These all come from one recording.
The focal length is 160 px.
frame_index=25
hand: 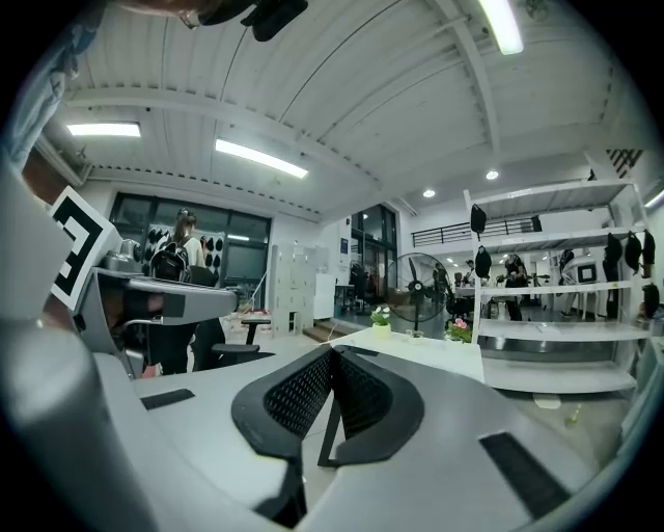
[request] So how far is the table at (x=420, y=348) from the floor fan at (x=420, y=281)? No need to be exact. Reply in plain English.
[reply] Straight line: 4 feet.
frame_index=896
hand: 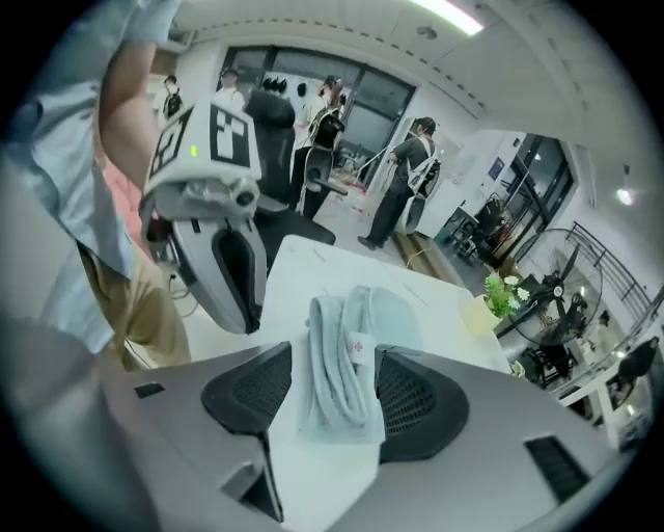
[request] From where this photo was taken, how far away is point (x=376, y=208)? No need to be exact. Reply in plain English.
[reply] Roughly 8 feet from the viewpoint.
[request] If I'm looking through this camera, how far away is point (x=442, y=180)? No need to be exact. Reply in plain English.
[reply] The depth is 7 feet.
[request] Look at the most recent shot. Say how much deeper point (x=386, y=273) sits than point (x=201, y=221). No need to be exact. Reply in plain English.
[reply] Roughly 1 foot.
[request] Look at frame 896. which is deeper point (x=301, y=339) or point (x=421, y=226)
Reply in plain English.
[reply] Point (x=421, y=226) is the farther one.
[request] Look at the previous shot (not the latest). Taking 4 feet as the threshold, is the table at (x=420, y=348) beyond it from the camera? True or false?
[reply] false
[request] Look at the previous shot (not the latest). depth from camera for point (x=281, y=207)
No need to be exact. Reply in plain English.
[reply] Maybe 11 feet.
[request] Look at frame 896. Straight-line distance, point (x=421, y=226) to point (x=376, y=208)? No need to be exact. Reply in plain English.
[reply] Straight line: 3 feet.
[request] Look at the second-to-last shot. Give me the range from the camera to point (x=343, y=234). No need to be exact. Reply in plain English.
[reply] About 15 feet.
